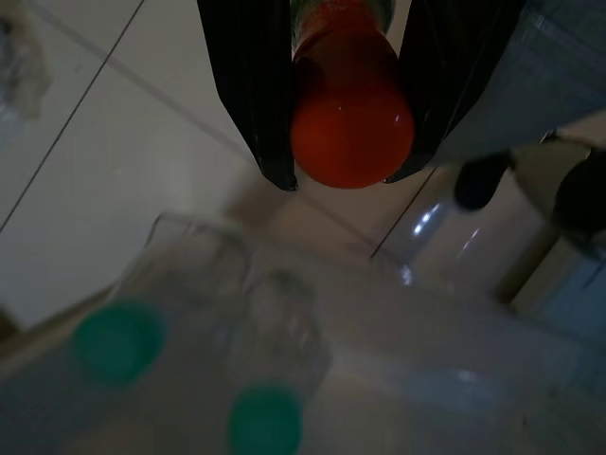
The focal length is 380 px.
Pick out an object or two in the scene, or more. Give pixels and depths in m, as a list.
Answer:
- red-capped bottle [351, 119]: 0.072 m

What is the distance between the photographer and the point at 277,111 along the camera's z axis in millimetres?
72

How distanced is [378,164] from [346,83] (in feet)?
0.055

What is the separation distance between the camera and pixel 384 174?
0.079 metres

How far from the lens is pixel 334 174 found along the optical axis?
0.257 feet

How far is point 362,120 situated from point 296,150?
0.048 feet

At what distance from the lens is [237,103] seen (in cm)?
7.2

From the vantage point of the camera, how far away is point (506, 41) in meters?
0.065

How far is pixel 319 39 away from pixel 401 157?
3.7 cm

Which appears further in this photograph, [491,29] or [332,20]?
[332,20]

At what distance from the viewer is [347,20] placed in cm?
9.5

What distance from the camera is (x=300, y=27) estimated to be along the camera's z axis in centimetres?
11.5

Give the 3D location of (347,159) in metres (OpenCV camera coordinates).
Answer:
(0.009, -0.012, 0.075)

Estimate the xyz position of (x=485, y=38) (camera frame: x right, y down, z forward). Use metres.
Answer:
(0.030, -0.030, 0.063)

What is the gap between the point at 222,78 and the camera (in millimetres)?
69
